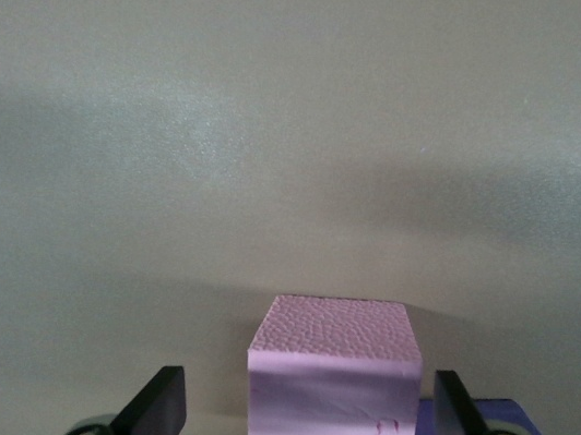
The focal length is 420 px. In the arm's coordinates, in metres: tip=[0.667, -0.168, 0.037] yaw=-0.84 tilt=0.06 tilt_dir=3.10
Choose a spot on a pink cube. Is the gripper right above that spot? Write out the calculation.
Pink cube: pixel (331, 402)
Going straight down, the gripper lands at: (309, 391)
Offset right in the picture: about 0.010 m
Offset up in the picture: about 0.006 m (measured parallel to the ground, though from here the point appears below the landing spot)
Picture right, in the arm's axes = (cos(yaw), sin(yaw)) = (cos(-0.84), sin(-0.84)) = (0.667, -0.745)
Picture up, in the arm's axes = (-sin(yaw), cos(yaw)) = (0.745, 0.667)
Move = offset right * picture right + offset up * picture up = 0.010 * (0.667, -0.745) + 0.006 * (0.745, 0.667) = (0.011, -0.003) m
New position = tip + move = (0.667, -0.168) + (0.011, -0.003) = (0.678, -0.171) m
Distance to move = sqrt(0.011^2 + (-0.003)^2) = 0.011 m
Lined up (within 0.02 m)? 0.011 < 0.02, so yes
